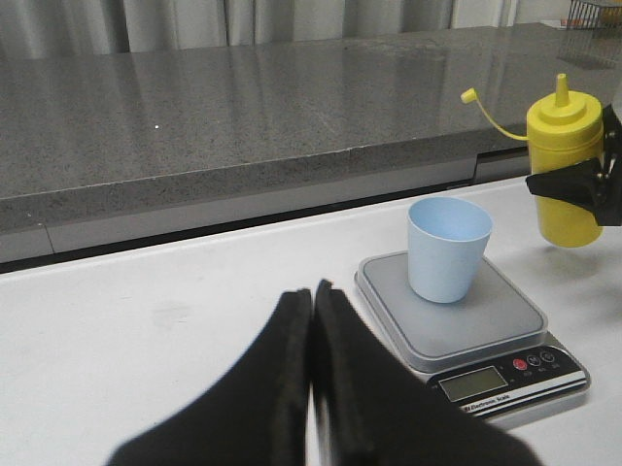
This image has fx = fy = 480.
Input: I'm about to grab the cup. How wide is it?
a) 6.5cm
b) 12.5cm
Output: a) 6.5cm
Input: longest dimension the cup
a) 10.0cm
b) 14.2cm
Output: a) 10.0cm
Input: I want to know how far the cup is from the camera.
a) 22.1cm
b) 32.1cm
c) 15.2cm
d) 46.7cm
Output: d) 46.7cm
